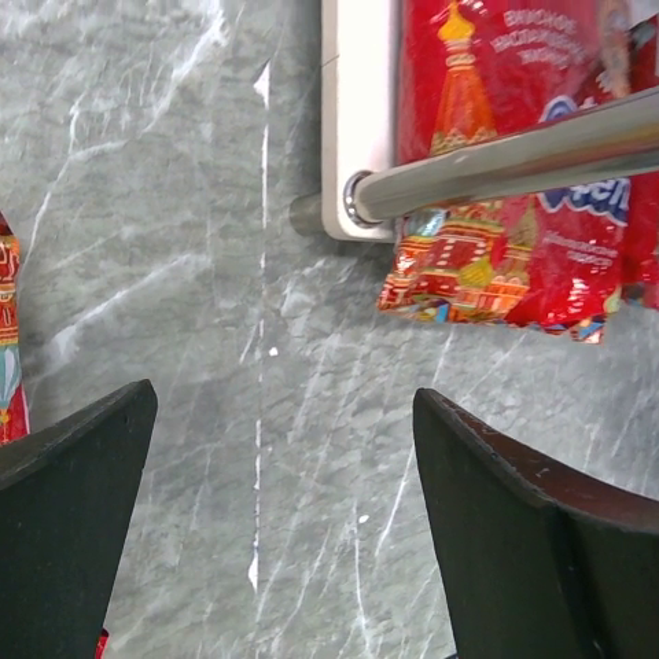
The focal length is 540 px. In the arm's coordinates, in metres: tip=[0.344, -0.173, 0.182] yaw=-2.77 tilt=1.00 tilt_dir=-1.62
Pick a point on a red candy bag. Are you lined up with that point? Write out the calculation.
Red candy bag: at (492, 67)
Going straight down, the gripper lands at: (126, 362)
Error right in the picture ≈ 0.141 m
Error up in the picture ≈ 0.148 m
Picture right, in the arm's axes = (cos(yaw), sin(yaw)) = (cos(-2.77), sin(-2.77)) = (-0.932, -0.363)
Picture up, in the arm's axes = (-sin(yaw), cos(yaw)) = (0.363, -0.932)
Move = error right × picture right + error up × picture up = 0.141 × (-0.932, -0.363) + 0.148 × (0.363, -0.932) = (-0.078, -0.189) m
New position = tip + move = (0.344, -0.173) + (-0.078, -0.189) = (0.266, -0.362) m
Distance to move = √((-0.078)² + (-0.189)²) = 0.204 m
Lined up (within 0.02 m)? 0.204 ≥ 0.02, so no
